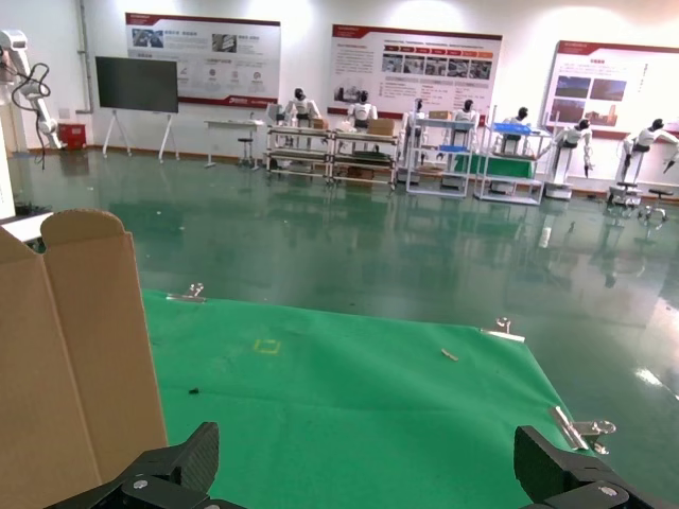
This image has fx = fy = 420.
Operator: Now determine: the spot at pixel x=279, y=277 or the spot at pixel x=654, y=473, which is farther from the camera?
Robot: I'd go with the spot at pixel x=279, y=277.
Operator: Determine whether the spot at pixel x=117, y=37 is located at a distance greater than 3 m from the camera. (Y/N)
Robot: Y
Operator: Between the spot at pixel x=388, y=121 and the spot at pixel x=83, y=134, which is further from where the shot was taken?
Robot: The spot at pixel x=83, y=134 is farther.
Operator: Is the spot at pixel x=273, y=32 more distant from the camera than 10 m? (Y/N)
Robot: N
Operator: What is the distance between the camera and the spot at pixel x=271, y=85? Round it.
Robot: I'd say 6.3 m.
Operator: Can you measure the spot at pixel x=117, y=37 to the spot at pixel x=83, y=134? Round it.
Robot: Just about 1.6 m.
